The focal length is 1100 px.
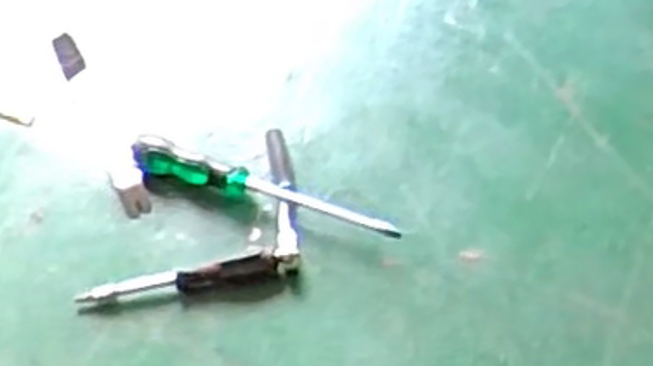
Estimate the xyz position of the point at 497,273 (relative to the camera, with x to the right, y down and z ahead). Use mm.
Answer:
(147, 77, 955)

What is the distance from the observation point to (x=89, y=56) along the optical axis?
3.605 feet

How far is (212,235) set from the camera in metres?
0.993

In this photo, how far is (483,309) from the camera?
3.075 feet

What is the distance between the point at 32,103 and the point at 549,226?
505mm

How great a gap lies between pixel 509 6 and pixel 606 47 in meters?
0.107

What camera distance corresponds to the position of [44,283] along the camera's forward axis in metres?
0.969

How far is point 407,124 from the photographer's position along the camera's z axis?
3.463ft

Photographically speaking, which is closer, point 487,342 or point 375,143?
point 487,342

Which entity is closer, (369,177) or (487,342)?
(487,342)

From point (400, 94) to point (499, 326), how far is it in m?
0.261

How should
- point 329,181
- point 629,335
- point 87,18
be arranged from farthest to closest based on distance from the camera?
1. point 87,18
2. point 329,181
3. point 629,335

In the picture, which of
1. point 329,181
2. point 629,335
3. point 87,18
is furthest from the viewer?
point 87,18

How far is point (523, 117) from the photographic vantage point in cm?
104.0

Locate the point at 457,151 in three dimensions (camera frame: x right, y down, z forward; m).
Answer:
(0.123, -0.029, 1.035)

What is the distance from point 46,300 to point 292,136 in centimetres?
26.7

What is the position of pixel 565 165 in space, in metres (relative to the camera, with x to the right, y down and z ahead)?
(0.218, -0.016, 1.005)

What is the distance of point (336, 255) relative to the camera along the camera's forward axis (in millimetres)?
970

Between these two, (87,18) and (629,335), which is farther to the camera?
(87,18)

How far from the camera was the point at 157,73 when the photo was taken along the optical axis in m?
1.085

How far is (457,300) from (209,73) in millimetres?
340

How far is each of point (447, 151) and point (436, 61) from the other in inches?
4.05

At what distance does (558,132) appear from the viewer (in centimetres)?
102.2
